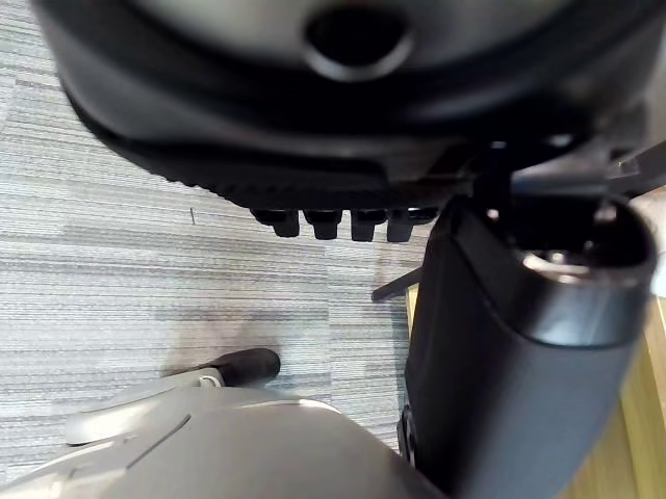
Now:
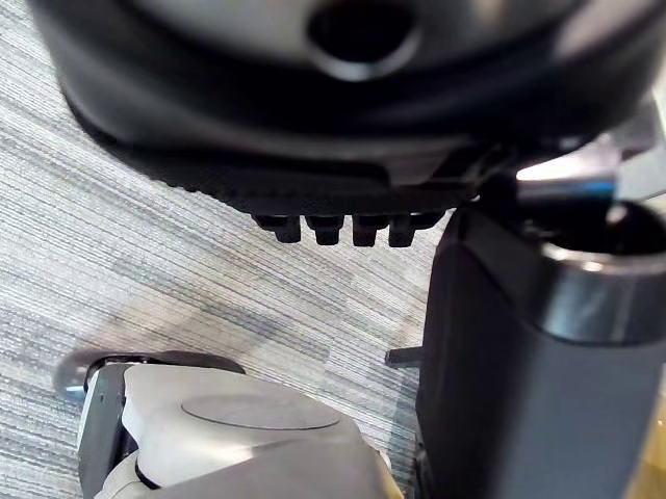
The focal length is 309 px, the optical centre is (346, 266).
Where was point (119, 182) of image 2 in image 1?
[126, 259]
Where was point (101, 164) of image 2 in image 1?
[108, 252]
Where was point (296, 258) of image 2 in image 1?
[275, 255]
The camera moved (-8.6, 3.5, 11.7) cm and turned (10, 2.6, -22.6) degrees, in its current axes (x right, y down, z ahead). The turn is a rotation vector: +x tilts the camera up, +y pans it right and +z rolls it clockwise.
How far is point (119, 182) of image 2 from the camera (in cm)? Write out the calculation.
Match in image 1: (126, 259)
Lens distortion: small
Without the rotation = (126, 259) rotated by (-10, -2.6, 22.6) degrees = (117, 223)
Parallax in y = 223 − 182 = 41 px
Pixels from centre = 223 − 266 = -43 px
Depth = (focal length × move down − pixels from centre × move ahead) / parallax = (309 × 3.5 − (-43) × 11.7) / 41 = (1081.5 − (-503.1)) / 41 = 1584.6 / 41 = 38.6 cm
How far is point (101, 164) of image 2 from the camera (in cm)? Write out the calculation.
Match in image 1: (108, 252)
Lens distortion: small
Without the rotation = (108, 252) rotated by (-10, -2.6, 22.6) degrees = (104, 210)
Parallax in y = 210 − 164 = 46 px
Pixels from centre = 210 − 266 = -56 px
Depth = (focal length × move down − pixels from centre × move ahead) / parallax = (309 × 3.5 − (-56) × 11.7) / 46 = (1081.5 − (-655.2)) / 46 = 1736.7 / 46 = 37.8 cm
